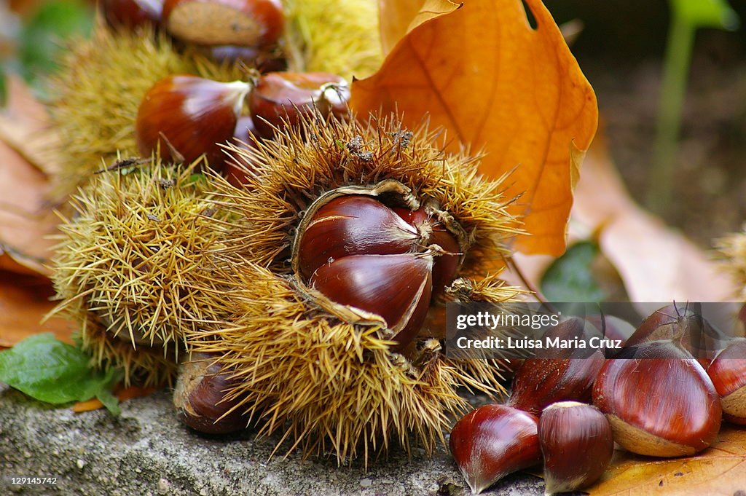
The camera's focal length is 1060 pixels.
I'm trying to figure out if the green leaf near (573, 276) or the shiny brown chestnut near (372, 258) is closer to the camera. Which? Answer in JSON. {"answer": "shiny brown chestnut"}
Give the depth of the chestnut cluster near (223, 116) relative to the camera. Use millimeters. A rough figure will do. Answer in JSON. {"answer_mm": 280}
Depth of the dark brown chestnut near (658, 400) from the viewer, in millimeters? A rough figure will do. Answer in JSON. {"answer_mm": 241}
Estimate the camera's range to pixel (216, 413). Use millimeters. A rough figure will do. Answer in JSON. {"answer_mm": 259}
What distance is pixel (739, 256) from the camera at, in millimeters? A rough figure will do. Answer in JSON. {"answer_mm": 291}
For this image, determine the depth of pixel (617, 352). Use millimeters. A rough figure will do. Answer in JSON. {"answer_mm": 256}
